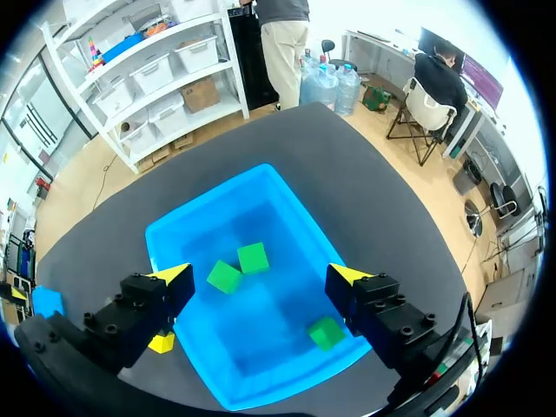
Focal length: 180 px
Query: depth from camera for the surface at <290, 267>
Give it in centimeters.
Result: 21.4 centimeters or so.
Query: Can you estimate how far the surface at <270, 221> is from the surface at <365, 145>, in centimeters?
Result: That's roughly 23.2 centimeters.
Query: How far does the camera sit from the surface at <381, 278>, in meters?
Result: I'd say 0.083 meters.
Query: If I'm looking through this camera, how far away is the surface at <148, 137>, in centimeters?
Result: Approximately 113.6 centimeters.
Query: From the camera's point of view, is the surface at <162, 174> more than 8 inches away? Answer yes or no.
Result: Yes
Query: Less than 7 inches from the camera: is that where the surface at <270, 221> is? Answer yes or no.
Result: No
